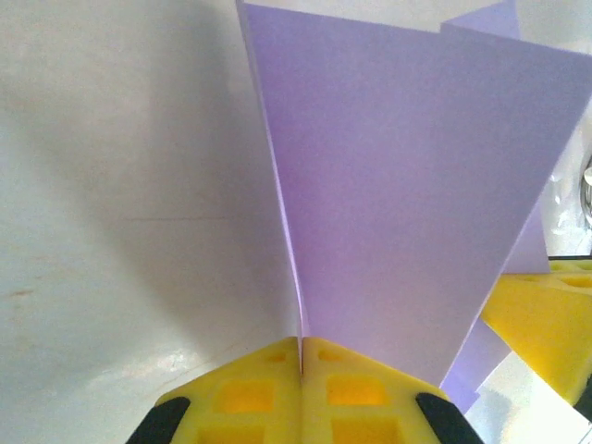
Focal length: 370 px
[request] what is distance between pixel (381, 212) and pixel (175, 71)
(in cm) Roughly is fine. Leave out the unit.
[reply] 7
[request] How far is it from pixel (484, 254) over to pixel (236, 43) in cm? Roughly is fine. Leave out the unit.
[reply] 10
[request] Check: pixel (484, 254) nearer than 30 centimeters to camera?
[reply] Yep
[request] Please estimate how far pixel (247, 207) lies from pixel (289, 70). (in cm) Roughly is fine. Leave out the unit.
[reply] 4
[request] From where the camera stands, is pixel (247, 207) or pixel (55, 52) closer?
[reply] pixel (55, 52)
